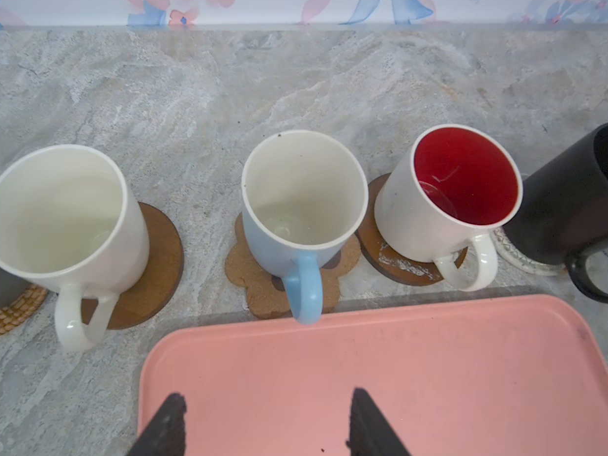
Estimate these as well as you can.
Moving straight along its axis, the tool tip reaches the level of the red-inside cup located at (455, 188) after 213 millimetres.
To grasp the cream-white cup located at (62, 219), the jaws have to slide left.
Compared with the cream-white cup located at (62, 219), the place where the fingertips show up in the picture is lower.
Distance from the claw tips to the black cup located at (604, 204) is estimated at 305 millimetres.
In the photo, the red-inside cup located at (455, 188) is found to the right of the gripper.
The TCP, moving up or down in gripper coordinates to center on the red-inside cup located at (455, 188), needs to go 24 millimetres down.
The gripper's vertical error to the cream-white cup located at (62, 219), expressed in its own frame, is 24 millimetres down.
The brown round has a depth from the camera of 294 millimetres.
